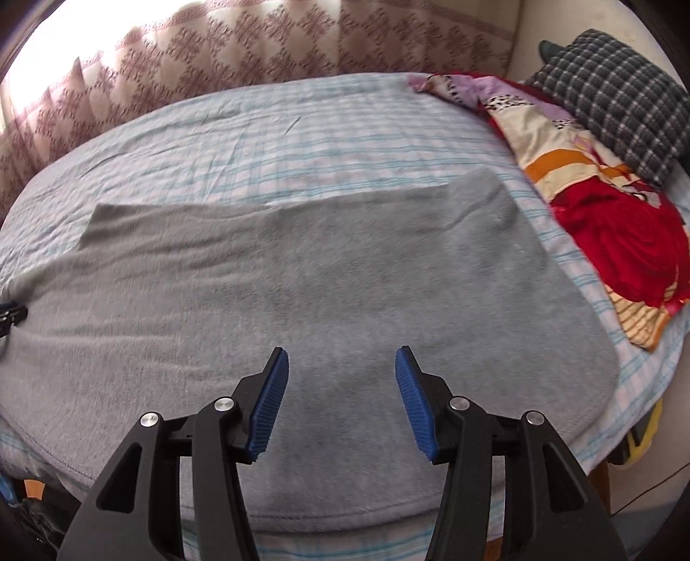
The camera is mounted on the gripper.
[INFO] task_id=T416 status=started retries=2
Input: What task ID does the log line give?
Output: The task ID is T416.
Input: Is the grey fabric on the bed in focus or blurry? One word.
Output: Focused
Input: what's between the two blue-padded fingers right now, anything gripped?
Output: No, the fingers are open and not gripping anything.
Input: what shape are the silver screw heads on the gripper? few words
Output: Small and round
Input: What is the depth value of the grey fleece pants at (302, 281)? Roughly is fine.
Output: Its depth is about 7 in.
